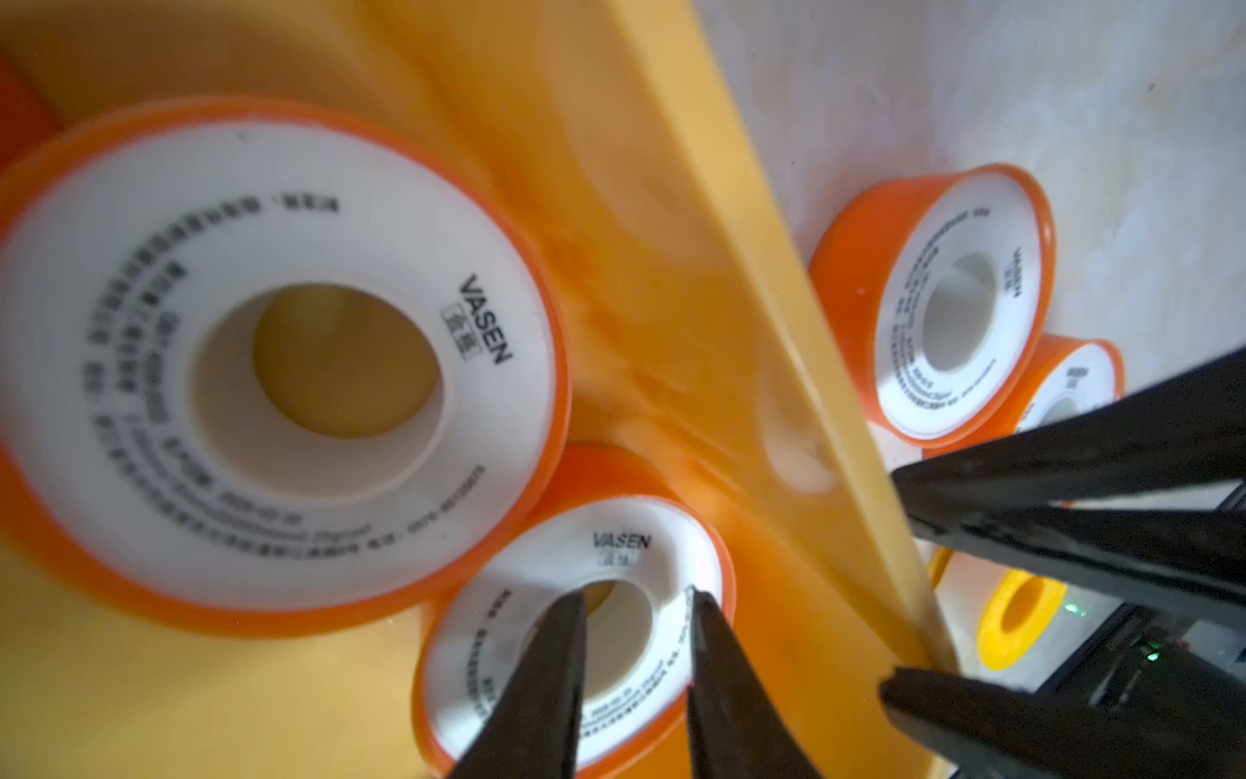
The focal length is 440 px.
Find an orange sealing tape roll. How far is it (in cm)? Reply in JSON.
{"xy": [932, 271], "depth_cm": 10.5}
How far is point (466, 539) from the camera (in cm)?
7.5
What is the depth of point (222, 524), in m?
0.06
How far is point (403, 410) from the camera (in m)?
0.09
